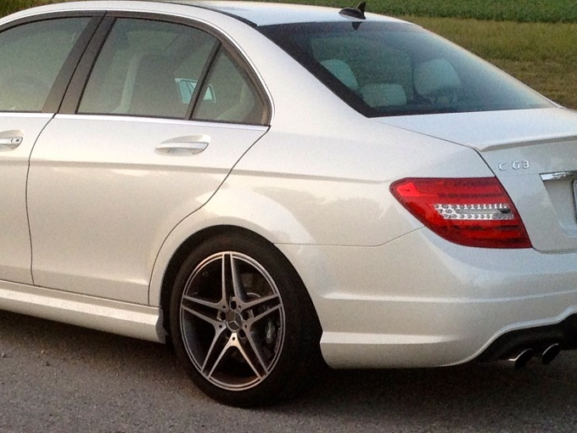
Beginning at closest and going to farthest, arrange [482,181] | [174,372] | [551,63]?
[482,181], [174,372], [551,63]

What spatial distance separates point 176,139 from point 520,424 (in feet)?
5.72

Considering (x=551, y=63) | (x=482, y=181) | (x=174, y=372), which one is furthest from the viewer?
(x=551, y=63)

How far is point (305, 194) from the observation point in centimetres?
519

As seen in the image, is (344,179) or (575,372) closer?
(344,179)

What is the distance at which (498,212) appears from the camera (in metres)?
4.98

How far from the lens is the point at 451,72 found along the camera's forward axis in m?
5.90

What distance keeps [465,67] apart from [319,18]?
0.66 meters

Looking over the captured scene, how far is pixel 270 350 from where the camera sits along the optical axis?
5.40 metres

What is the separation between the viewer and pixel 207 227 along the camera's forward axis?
5.45 metres

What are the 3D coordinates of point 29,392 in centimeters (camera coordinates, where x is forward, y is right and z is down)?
(562, -105, 71)

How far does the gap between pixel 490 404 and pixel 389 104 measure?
1.27 m

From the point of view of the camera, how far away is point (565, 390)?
232 inches

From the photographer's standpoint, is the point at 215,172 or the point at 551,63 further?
the point at 551,63

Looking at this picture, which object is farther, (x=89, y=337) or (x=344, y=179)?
(x=89, y=337)

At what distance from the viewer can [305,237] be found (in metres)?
5.16

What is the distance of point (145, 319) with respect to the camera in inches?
226

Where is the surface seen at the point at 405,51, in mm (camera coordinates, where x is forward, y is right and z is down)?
(5929, 485, -688)

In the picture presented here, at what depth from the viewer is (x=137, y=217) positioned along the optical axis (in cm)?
566

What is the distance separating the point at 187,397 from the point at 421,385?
0.99 metres

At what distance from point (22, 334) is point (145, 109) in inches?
56.9

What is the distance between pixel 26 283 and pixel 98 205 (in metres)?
0.60

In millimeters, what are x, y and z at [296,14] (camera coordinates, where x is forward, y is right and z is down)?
(6084, 33, -866)
